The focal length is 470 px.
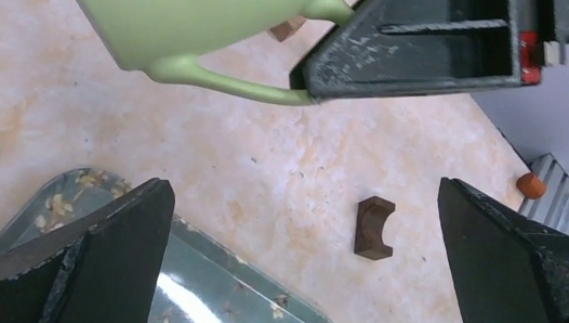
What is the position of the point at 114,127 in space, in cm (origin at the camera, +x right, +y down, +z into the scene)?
(-15.3, -3.1, 42.5)

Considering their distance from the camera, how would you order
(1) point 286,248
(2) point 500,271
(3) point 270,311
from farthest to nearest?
(1) point 286,248 → (3) point 270,311 → (2) point 500,271

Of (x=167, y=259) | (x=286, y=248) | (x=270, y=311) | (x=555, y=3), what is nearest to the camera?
(x=555, y=3)

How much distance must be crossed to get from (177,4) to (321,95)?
5.9 centimetres

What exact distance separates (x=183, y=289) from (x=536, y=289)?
353 mm

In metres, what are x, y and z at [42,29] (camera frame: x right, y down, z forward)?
(-0.218, -0.119, 0.422)

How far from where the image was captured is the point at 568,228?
70.5 centimetres

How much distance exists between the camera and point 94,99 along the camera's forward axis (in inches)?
16.76

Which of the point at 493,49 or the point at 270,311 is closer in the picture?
the point at 493,49

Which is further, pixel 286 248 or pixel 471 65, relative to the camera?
pixel 286 248

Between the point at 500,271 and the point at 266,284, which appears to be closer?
the point at 500,271

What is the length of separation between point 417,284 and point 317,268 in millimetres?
133

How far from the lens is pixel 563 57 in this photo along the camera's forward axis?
0.556 ft

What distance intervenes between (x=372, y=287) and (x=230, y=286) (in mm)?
162

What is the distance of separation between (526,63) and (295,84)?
90mm

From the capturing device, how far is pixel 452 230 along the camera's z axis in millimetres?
135

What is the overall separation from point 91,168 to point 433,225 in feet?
1.300

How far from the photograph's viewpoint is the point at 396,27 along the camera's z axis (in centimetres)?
17.1

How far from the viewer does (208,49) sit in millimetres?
168

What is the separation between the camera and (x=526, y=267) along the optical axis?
0.091 metres

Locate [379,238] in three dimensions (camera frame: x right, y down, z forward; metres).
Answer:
(0.103, 0.083, 0.509)

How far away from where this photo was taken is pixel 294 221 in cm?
48.4

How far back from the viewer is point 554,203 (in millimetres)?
710
